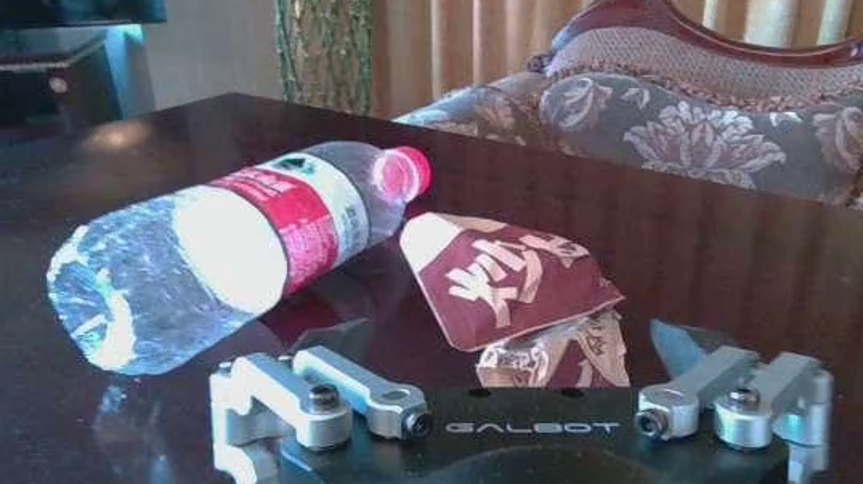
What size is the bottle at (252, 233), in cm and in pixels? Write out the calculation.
Actual size ≈ 20.0 cm
Endpoints: (65, 327), (417, 152)
Size in pixels = √((417 - 65)² + (327 - 152)²) = 393 px
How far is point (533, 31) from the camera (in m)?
2.336
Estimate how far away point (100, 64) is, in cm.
216.0
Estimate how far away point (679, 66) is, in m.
1.477
